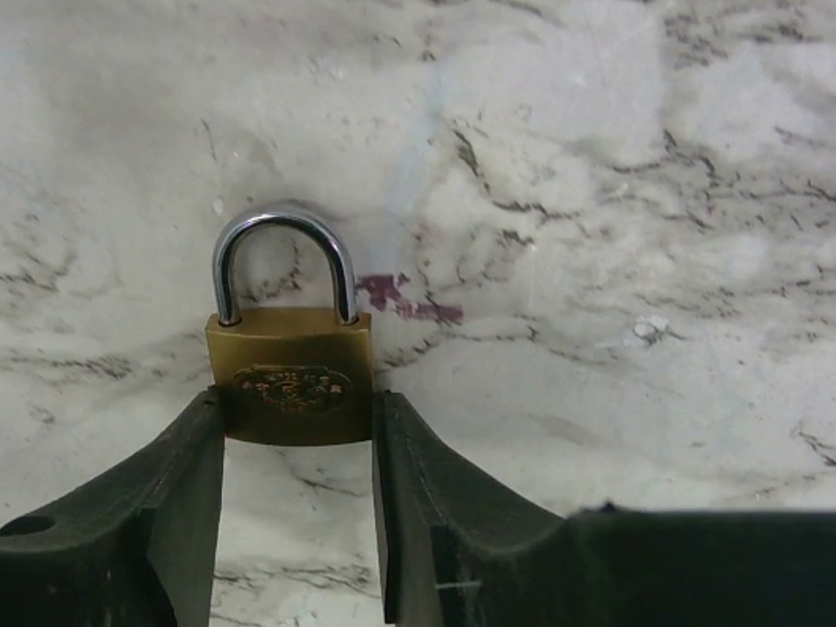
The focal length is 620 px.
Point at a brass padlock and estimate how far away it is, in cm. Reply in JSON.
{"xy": [292, 366], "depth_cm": 13.8}
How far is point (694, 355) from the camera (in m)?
0.141
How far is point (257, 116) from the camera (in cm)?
12.3
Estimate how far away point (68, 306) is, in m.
0.149
